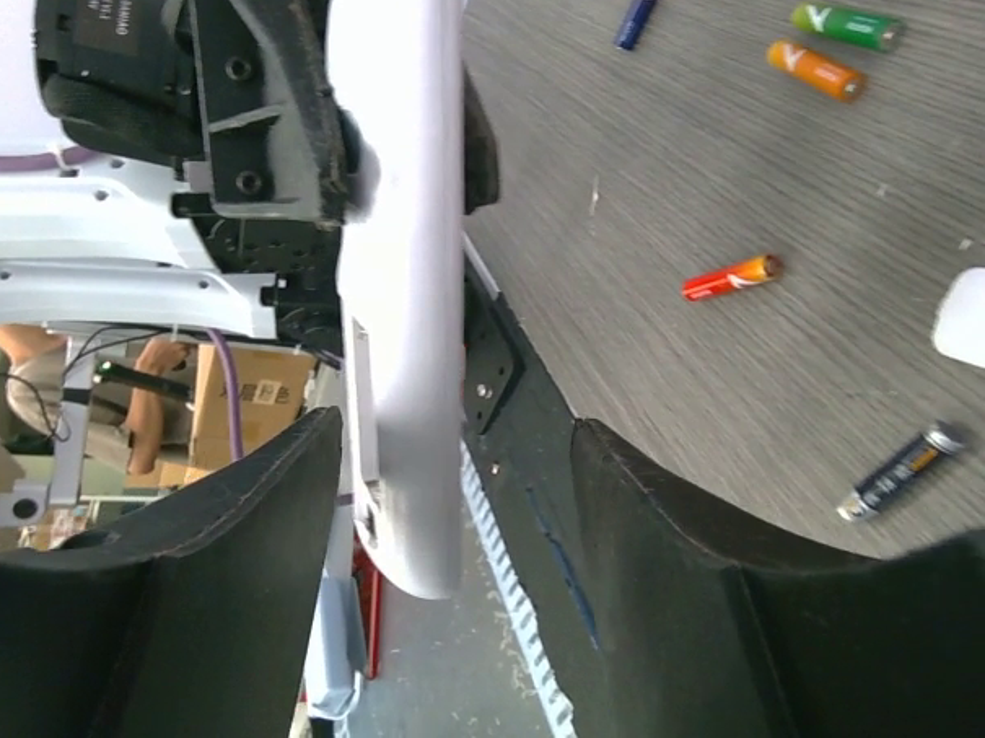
(1) Left or right of the gripper: the orange battery @ (834, 79)?
Solution: right
(2) The orange battery @ (834, 79) — depth? Report lengths in cm. A rough figure will do. Don't use digits.
Solution: twenty-two centimetres
